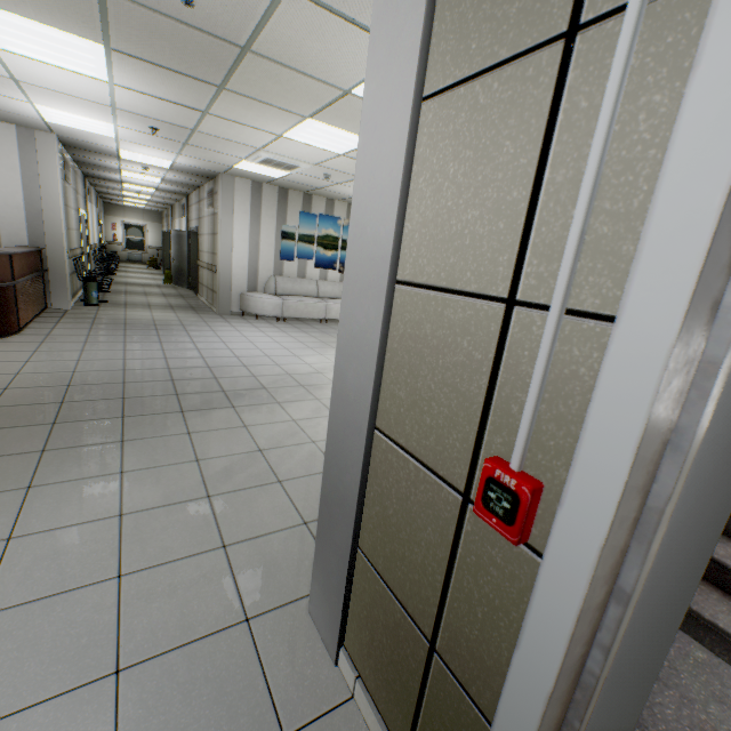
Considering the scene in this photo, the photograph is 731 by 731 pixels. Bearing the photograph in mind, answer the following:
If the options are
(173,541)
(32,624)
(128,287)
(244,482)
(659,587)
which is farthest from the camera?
(128,287)

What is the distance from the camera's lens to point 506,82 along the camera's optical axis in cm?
80

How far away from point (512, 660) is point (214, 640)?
1.38 meters

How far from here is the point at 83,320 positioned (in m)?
6.92

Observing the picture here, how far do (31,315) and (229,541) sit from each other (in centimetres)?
677

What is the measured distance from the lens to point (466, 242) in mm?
907

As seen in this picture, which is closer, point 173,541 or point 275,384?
point 173,541

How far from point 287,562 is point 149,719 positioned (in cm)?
83

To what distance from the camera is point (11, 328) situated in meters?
5.40

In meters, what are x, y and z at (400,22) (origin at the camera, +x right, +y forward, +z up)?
(0.10, 1.04, 0.98)

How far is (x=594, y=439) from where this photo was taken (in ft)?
2.12

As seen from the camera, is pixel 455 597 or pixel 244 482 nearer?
pixel 455 597

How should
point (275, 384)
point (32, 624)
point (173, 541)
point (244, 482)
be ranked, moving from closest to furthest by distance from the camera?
point (32, 624) → point (173, 541) → point (244, 482) → point (275, 384)

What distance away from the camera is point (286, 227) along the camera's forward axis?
9.56m

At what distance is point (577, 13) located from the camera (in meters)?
0.67

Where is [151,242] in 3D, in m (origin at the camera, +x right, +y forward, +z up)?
(-13.52, 23.08, 7.75)

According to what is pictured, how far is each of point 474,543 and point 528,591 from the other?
0.15 metres

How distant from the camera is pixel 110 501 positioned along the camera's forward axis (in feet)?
7.66

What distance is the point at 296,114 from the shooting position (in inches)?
174

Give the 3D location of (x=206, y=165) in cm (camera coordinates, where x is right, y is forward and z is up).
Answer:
(-340, 780, 428)

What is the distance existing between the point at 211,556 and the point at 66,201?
374 inches

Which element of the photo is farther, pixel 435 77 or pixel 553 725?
pixel 435 77

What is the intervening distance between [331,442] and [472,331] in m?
0.83
